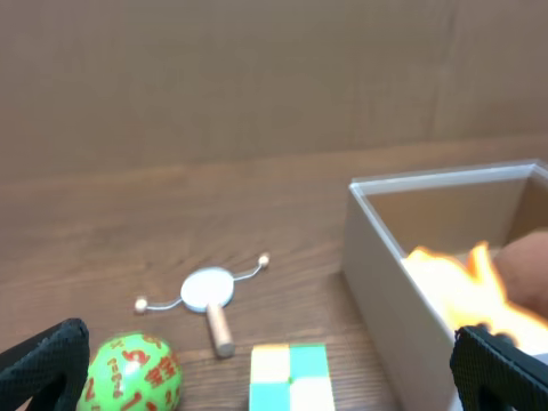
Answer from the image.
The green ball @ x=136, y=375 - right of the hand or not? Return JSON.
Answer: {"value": false}
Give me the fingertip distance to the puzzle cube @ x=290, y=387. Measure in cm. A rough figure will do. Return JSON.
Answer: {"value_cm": 15}
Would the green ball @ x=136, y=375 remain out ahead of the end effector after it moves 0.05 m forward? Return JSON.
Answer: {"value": true}
